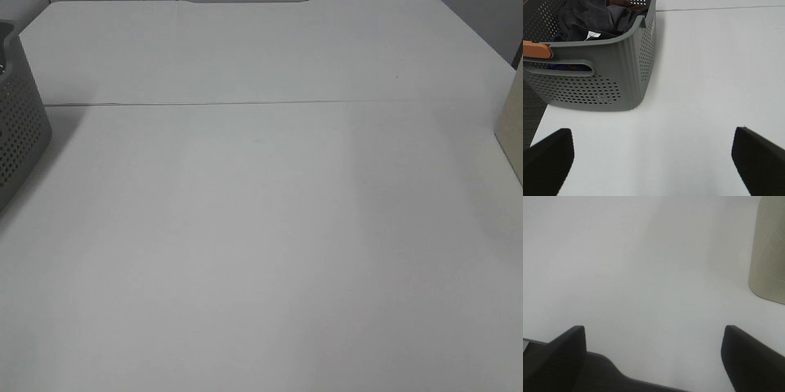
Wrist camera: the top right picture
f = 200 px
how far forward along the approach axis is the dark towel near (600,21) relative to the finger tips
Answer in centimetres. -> I'd say 36.4 cm.
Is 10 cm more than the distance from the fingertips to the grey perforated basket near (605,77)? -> nope
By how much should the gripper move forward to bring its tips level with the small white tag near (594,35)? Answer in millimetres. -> Estimated 324 mm.
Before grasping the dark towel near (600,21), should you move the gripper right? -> nope
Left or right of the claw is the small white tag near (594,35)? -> Left, as far as I can tell.
